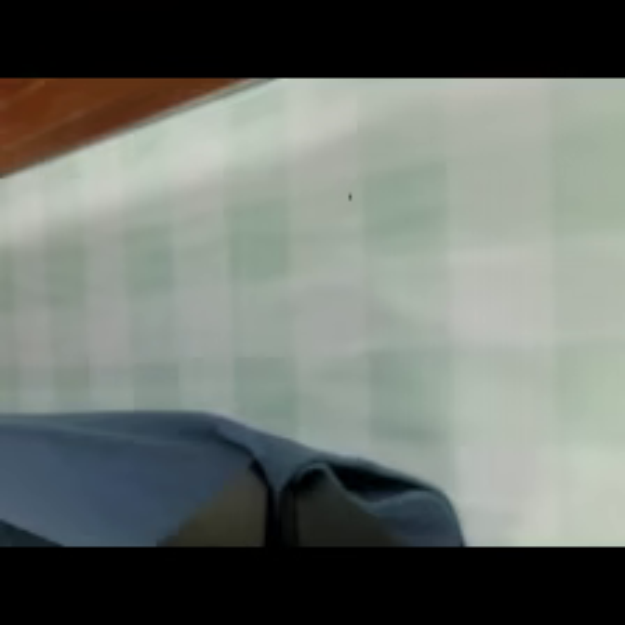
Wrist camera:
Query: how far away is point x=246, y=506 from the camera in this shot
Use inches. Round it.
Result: 6 in.
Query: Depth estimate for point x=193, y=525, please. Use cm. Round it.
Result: 14 cm.
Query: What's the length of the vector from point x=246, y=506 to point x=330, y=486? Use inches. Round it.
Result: 1 in.
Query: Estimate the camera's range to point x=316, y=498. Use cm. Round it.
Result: 16 cm.
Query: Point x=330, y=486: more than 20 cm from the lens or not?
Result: No.
